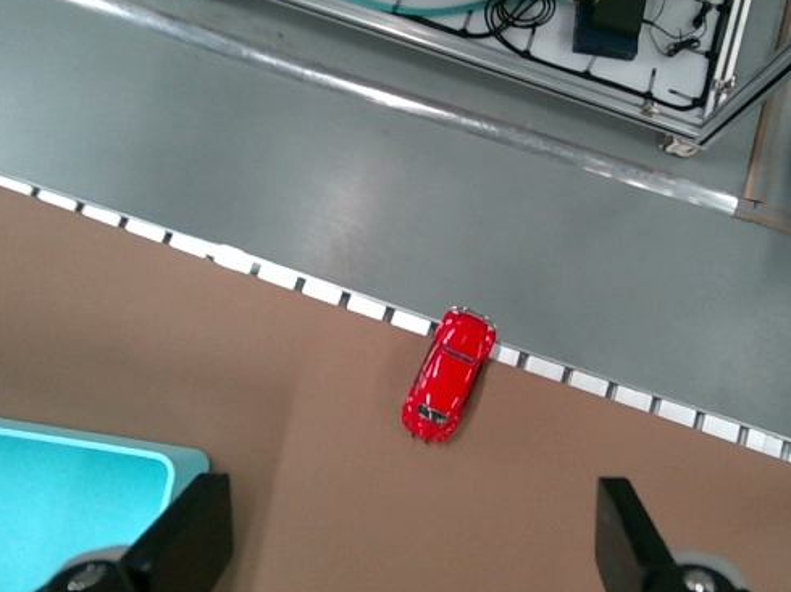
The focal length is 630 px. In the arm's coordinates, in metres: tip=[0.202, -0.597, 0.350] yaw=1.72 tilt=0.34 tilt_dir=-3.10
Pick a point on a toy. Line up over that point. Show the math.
Toy: at (465, 334)
Going straight down, the gripper lands at: (429, 434)
Offset right in the image ≈ 0.030 m
Offset up in the image ≈ 0.077 m
Image right, in the arm's axes = (cos(yaw), sin(yaw)) = (cos(1.72), sin(1.72)) = (-0.149, 0.989)
Image up, in the arm's axes = (-sin(yaw), cos(yaw)) = (-0.989, -0.149)
Move = offset right * image right + offset up * image up = 0.030 * (-0.149, 0.989) + 0.077 * (-0.989, -0.149) = (-0.081, 0.018) m
New position = tip + move = (0.202, -0.597) + (-0.081, 0.018) = (0.121, -0.579) m
Distance to move = sqrt((-0.081)^2 + 0.018^2) = 0.083 m
Lined up already (within 0.02 m)? 0.083 >= 0.02, so no
